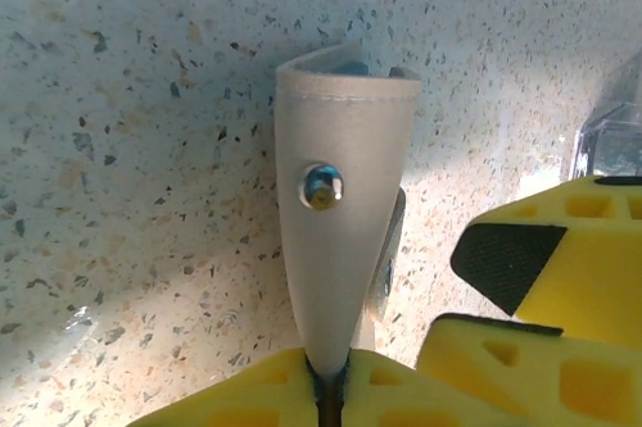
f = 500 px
Query: Vertically, in the tool's frame, how far is it from the tool tip's line to the card holder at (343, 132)?
a) up 1.9 inches b) down 1.9 inches
Result: a) up 1.9 inches
Query: In the tool frame, what is the left/right and up/down move toward the metal snap stud?
a) left 0.1 inches and up 1.6 inches b) left 0.1 inches and down 1.6 inches
Result: a) left 0.1 inches and up 1.6 inches
